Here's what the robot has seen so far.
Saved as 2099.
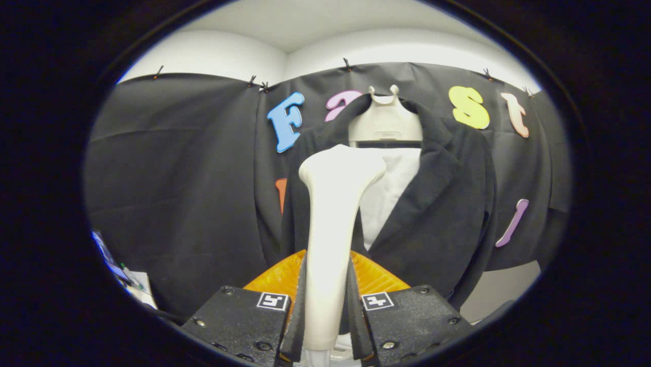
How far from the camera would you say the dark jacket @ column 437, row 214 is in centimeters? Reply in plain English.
The z-distance from the camera to the dark jacket @ column 437, row 214 is 19.6 cm.
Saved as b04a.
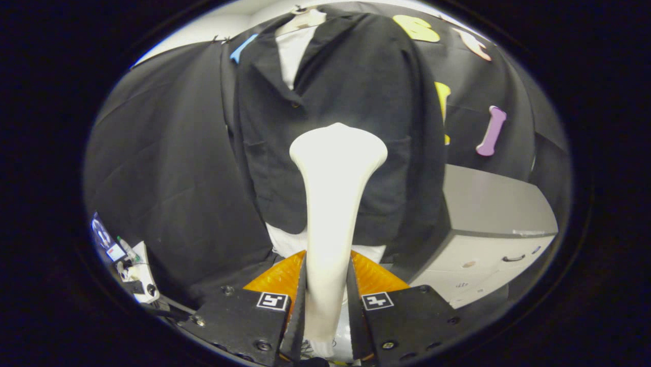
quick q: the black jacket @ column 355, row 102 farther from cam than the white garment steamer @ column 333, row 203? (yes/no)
Yes.
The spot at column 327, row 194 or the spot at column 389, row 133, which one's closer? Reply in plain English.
Checking the spot at column 389, row 133 against the spot at column 327, row 194, the one with less depth is the spot at column 327, row 194.
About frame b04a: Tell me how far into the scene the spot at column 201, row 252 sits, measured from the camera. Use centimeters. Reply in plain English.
The depth of the spot at column 201, row 252 is 77.2 cm.
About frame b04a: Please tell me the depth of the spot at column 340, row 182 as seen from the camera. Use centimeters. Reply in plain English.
Measured from the camera, the spot at column 340, row 182 is 13.5 cm away.
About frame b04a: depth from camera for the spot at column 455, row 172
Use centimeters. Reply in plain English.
The camera sees the spot at column 455, row 172 at a depth of 33.3 cm.
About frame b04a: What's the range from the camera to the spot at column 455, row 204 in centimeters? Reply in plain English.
In camera coordinates, the spot at column 455, row 204 has a depth of 24.2 cm.
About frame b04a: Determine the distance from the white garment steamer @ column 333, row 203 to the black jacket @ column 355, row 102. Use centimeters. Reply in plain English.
Straight-line distance, the white garment steamer @ column 333, row 203 to the black jacket @ column 355, row 102: 19.7 cm.
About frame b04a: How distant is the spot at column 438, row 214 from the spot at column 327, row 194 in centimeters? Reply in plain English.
The spot at column 438, row 214 lies at a distance from the spot at column 327, row 194 of about 26.5 cm.
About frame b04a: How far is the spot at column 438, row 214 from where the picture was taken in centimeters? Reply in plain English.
The distance between the lens and the spot at column 438, row 214 is 26.5 cm.
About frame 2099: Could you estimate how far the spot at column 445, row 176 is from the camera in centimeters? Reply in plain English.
The image puts the spot at column 445, row 176 at a depth of 18.2 cm.
